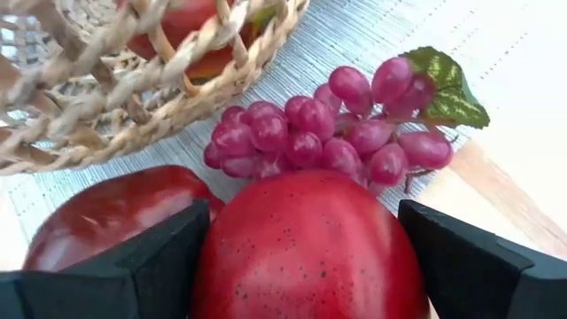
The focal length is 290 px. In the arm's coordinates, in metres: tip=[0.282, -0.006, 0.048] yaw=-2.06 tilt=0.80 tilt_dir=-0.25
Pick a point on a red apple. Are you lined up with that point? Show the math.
Red apple: at (310, 252)
Spot straight below the gripper: (309, 209)
Gap right in the picture ≈ 0.005 m
Gap up in the picture ≈ -0.019 m
Picture right, in the arm's axes = (cos(yaw), sin(yaw)) = (cos(-2.06), sin(-2.06)) = (-0.470, -0.883)
Picture up, in the arm's axes = (-sin(yaw), cos(yaw)) = (0.883, -0.470)
Move = gap right × picture right + gap up × picture up = 0.005 × (-0.470, -0.883) + (-0.019) × (0.883, -0.470) = (-0.019, 0.005) m
Target = tip + move = (0.282, -0.006) + (-0.019, 0.005) = (0.263, -0.001) m
Length of the move = √((-0.019)² + 0.005²) = 0.01965 m
Lined up (within 0.02 m)? 0.01965 < 0.02, so yes
